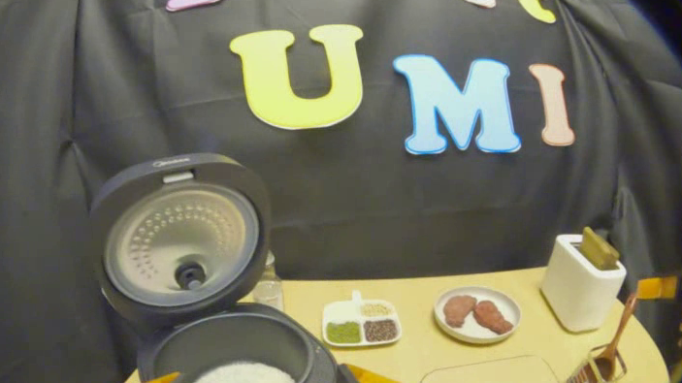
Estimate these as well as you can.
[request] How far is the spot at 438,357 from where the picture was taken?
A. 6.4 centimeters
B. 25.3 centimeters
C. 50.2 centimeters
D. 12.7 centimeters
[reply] C. 50.2 centimeters
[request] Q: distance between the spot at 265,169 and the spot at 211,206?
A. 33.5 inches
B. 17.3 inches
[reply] B. 17.3 inches
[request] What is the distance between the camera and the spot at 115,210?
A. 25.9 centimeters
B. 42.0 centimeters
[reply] A. 25.9 centimeters
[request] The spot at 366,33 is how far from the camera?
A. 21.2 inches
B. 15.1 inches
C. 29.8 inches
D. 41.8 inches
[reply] C. 29.8 inches
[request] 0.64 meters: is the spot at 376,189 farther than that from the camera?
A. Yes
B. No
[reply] A. Yes
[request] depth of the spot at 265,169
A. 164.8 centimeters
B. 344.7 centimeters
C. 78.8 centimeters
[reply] C. 78.8 centimeters
